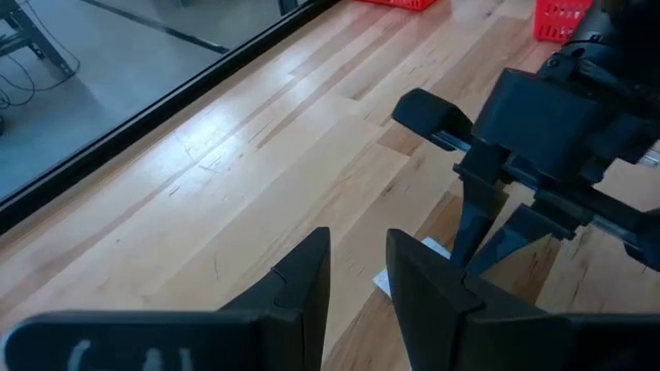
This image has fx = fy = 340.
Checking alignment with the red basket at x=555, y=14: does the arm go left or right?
right

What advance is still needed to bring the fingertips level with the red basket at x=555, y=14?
31.7 centimetres

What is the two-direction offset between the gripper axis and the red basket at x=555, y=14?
right 23.8 centimetres / up 11.2 centimetres

